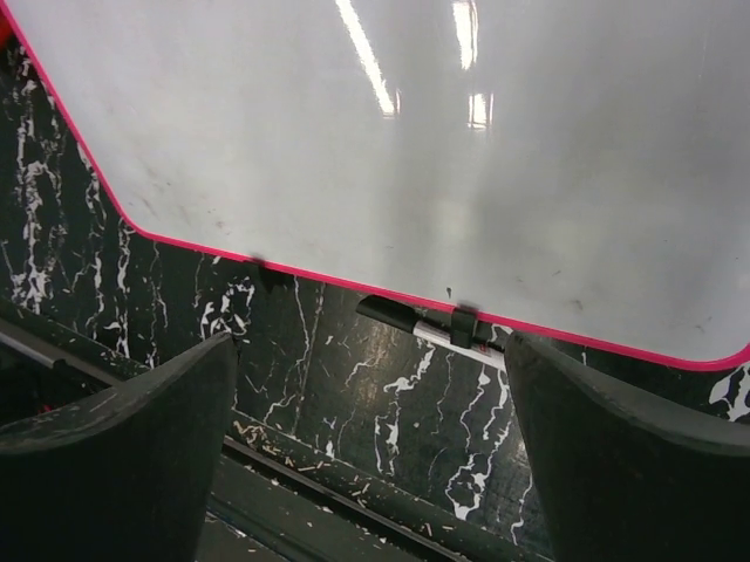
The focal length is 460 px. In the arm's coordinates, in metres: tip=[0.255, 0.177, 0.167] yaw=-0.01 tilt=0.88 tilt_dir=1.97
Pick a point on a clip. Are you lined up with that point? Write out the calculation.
Clip: at (463, 326)
Where the gripper would land, going straight down: (467, 305)
Offset right in the image ≈ -0.003 m
Offset up in the image ≈ -0.012 m
Image right, in the arm's axes = (cos(yaw), sin(yaw)) = (cos(-0.01), sin(-0.01)) = (1.000, -0.010)
Image up, in the arm's axes = (-sin(yaw), cos(yaw)) = (0.010, 1.000)
Move = offset right × image right + offset up × image up = -0.003 × (1.000, -0.010) + (-0.012) × (0.010, 1.000) = (-0.003, -0.012) m
New position = tip + move = (0.255, 0.177) + (-0.003, -0.012) = (0.252, 0.165) m
Length of the move = √((-0.003)² + (-0.012)²) = 0.012 m
Lined up (within 0.02 m)? 0.012 < 0.02, so yes
